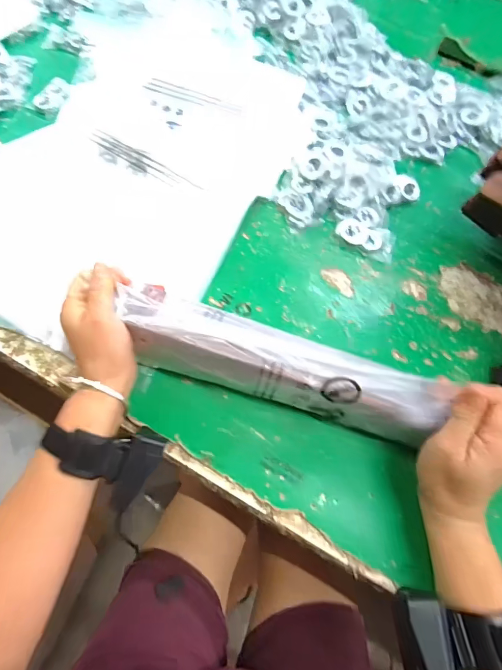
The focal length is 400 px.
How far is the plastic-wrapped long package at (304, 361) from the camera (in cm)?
37.1
